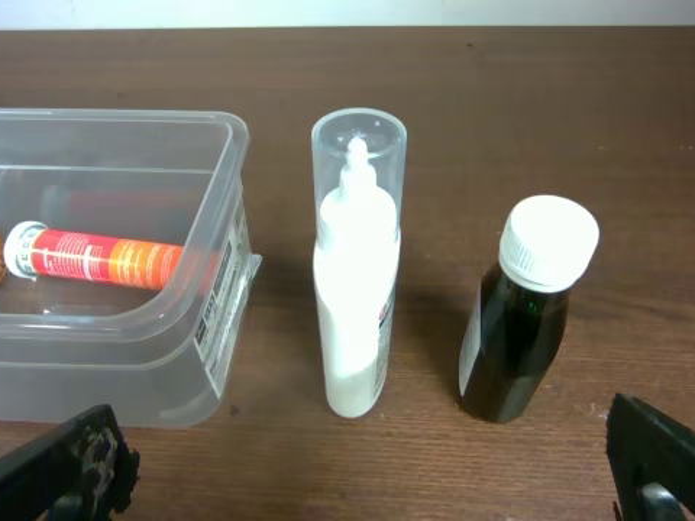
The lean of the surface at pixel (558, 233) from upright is 82 degrees.
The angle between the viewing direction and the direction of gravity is 43 degrees.
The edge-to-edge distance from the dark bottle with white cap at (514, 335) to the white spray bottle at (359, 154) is 0.033 m.
